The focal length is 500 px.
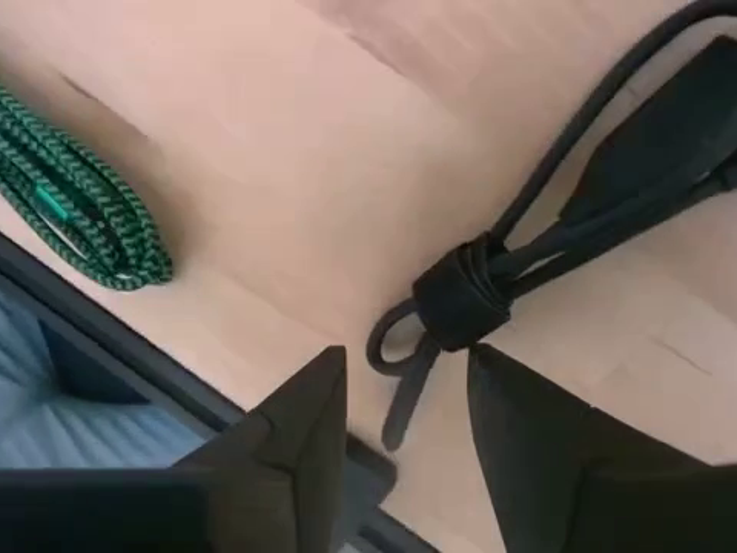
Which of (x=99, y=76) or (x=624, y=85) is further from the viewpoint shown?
(x=99, y=76)

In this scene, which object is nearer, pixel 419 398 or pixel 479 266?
pixel 479 266

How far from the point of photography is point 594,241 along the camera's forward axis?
92mm

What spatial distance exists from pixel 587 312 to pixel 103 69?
12.7 centimetres

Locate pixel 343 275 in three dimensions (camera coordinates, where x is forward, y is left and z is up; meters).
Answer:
(0.123, 0.006, 0.000)

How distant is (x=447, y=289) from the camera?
9.8 cm

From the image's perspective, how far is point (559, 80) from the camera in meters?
0.094

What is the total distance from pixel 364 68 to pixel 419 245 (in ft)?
0.130

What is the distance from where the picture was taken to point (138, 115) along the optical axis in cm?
12.1

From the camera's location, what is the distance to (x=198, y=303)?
0.455 ft

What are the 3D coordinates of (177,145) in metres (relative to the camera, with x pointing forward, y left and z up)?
(0.122, 0.047, 0.032)

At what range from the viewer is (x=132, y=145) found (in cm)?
12.5

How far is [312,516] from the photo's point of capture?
0.065 metres

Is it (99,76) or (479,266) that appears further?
(99,76)

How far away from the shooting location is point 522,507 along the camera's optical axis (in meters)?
0.079

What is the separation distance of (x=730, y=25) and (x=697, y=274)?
4.5 cm

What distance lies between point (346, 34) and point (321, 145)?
23mm
